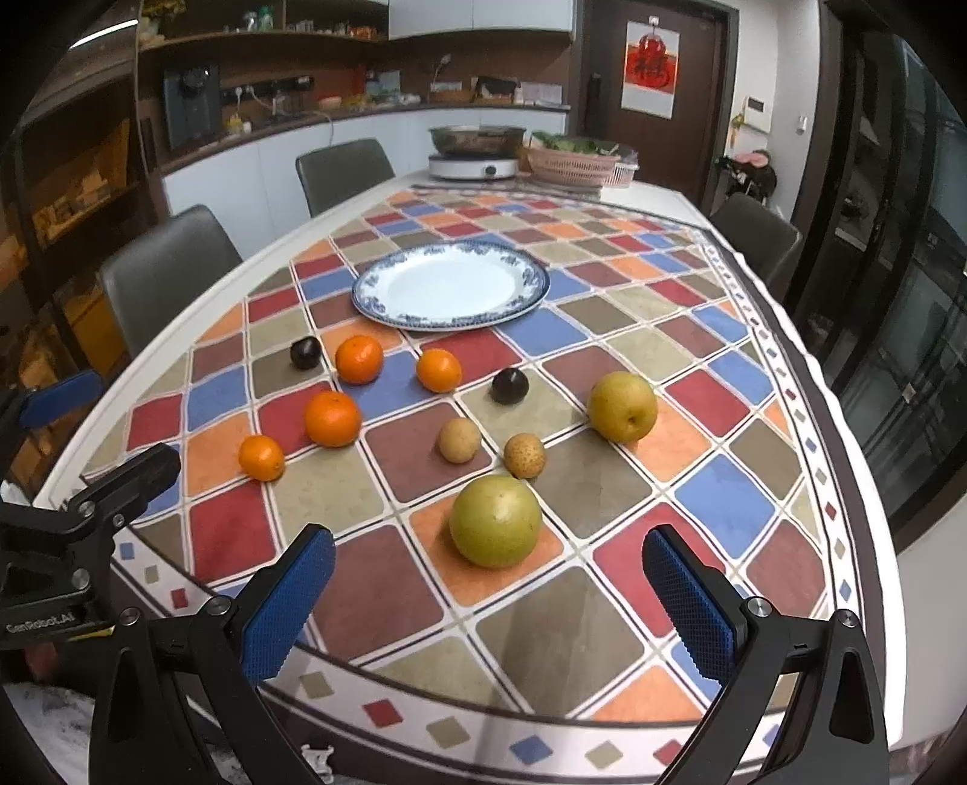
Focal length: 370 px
measured depth of the blue-rimmed white plate - 399mm
range to the small orange at [333, 421] - 226mm
the big yellow-green fruit at [495, 516] depth - 173mm
the big yellow-green fruit at [495, 516] est. width - 45mm
spatial distance the big yellow-green fruit at [495, 516] to the blue-rimmed white plate at [468, 284] - 300mm
